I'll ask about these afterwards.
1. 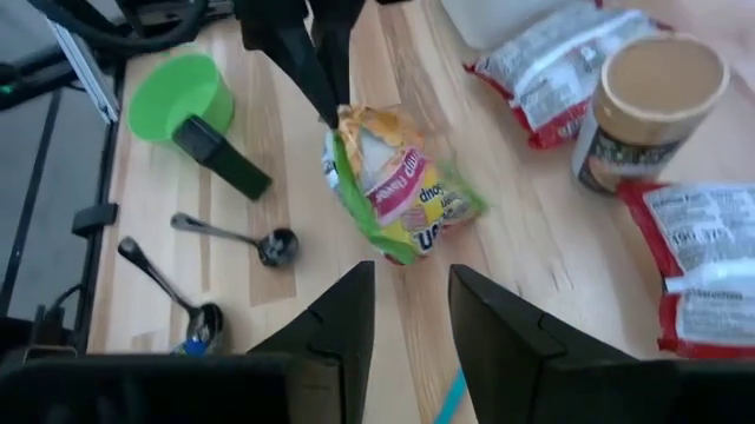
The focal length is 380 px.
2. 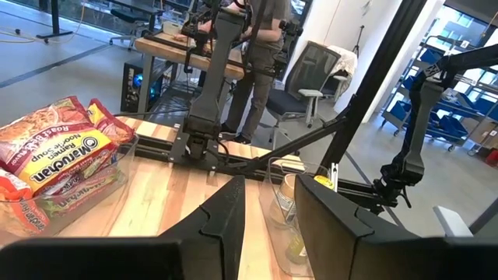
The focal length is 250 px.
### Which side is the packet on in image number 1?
Right.

